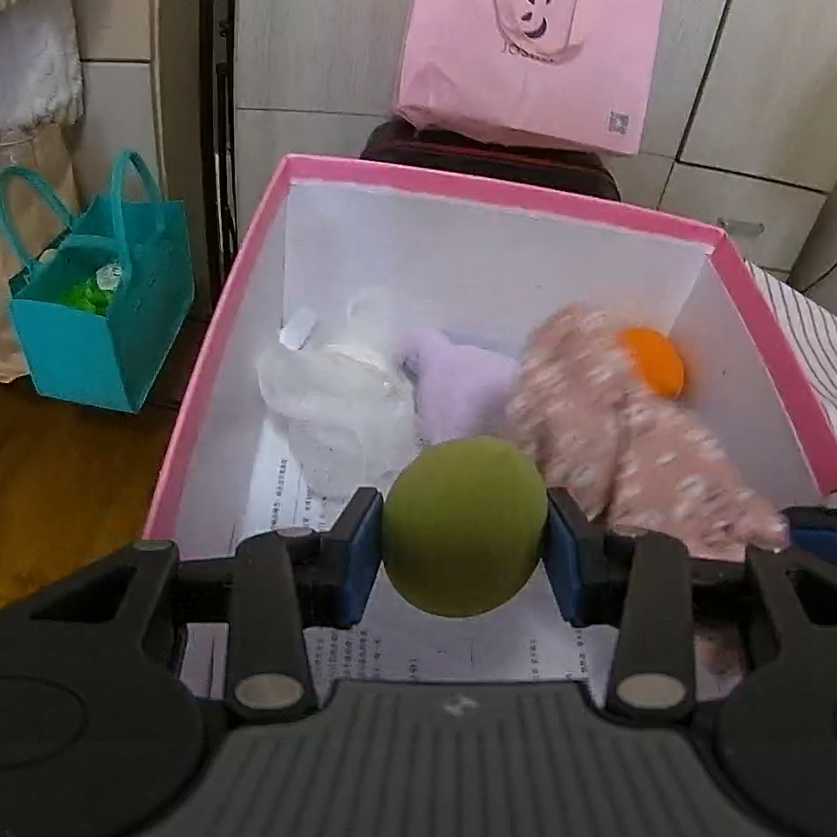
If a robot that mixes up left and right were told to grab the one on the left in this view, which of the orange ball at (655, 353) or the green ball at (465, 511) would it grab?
the orange ball

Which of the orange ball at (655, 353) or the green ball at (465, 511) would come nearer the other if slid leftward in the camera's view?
the orange ball

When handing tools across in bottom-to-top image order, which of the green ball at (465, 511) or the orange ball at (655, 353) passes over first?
the green ball

